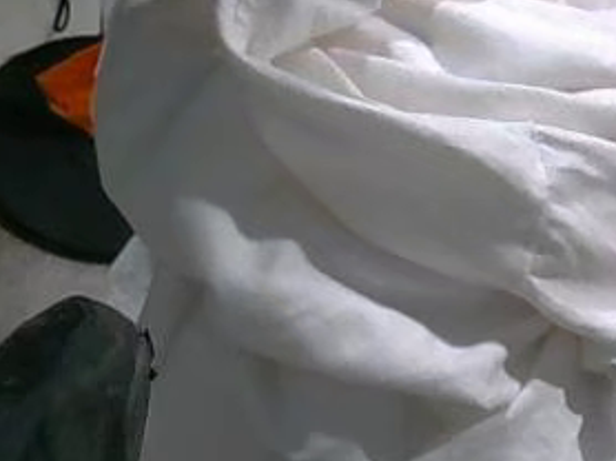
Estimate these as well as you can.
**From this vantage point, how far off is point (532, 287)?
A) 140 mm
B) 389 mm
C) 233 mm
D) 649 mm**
C

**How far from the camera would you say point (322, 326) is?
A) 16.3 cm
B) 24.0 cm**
B

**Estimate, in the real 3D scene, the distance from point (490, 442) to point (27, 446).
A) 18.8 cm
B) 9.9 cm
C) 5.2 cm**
A

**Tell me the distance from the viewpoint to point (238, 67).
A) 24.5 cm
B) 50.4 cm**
A

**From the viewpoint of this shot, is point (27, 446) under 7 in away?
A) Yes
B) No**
A

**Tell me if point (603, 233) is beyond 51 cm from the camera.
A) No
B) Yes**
A

